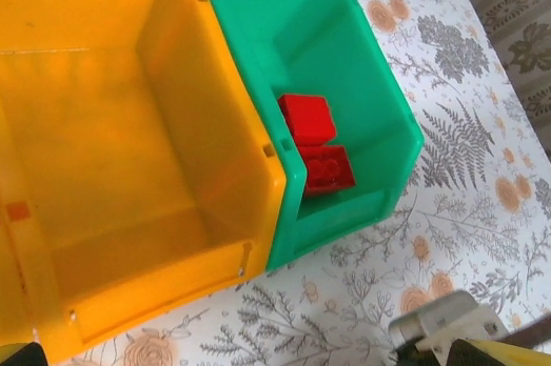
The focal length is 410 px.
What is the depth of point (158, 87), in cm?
26.1
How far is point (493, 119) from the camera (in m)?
0.48
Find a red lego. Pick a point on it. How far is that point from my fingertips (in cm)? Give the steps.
Where the fingertips would meet: at (246, 360), depth ≈ 9.4 cm
Red lego: at (306, 113), depth ≈ 28.3 cm
Forward = object depth − fingertip depth = 28.3 − 9.4 = 18.9 cm
Right of the fingertips ≈ 4.5 cm
Down from the fingertips ≈ -10.2 cm
Straight-line distance = √(forward² + right² + down²) = √(18.9² + 4.5² + (-10.2)²) = 21.9 cm
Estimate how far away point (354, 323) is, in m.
0.29
